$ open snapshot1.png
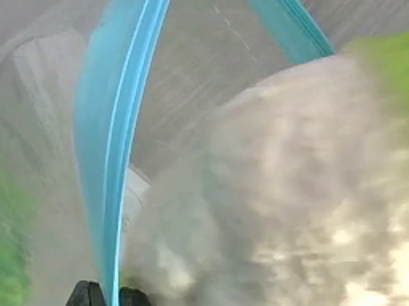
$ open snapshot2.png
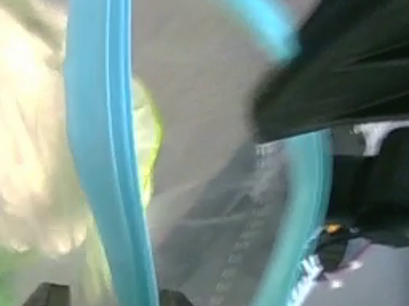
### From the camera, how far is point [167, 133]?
About 0.467 m.

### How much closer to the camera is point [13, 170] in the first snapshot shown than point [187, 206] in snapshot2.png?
0.168 m.

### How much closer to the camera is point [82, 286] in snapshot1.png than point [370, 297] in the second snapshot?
0.538 m.

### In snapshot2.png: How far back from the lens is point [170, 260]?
About 0.471 m.

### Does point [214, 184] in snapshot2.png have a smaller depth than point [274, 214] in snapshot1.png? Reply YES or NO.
NO.

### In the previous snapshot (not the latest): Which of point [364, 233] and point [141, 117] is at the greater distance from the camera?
Point [141, 117].

